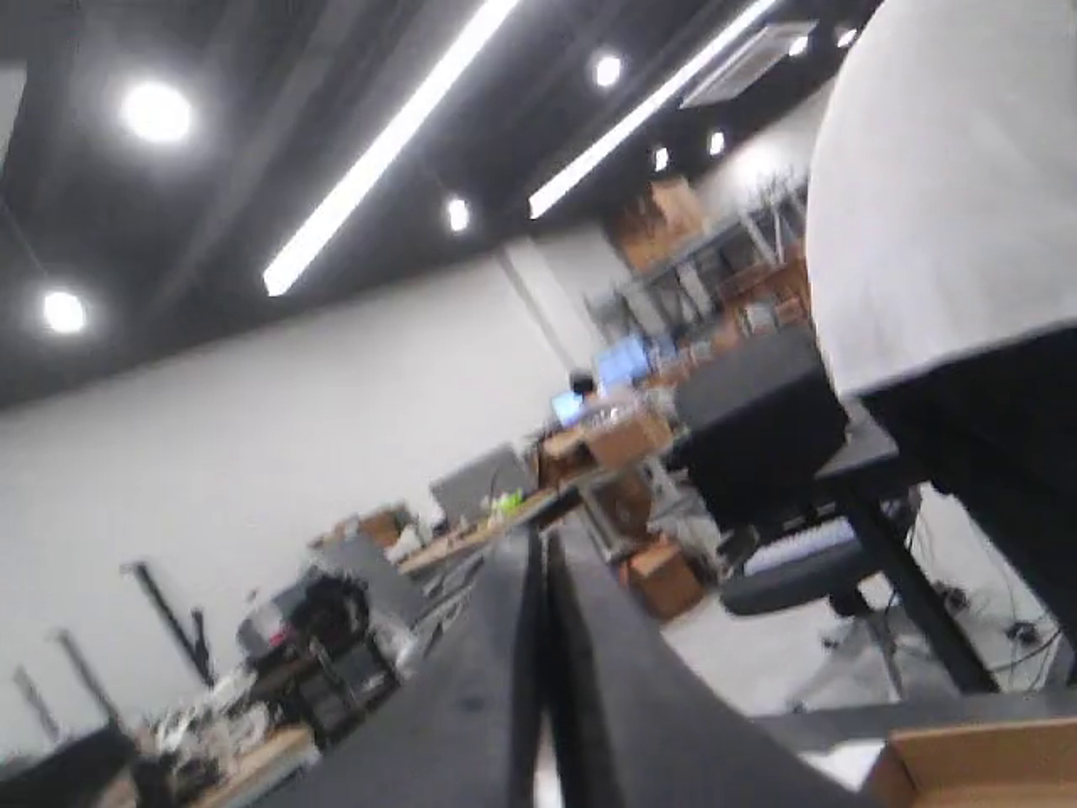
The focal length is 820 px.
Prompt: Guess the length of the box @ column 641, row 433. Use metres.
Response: 0.36 metres

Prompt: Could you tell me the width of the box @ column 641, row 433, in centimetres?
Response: 20 centimetres

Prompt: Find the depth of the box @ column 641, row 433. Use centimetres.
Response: 340 centimetres

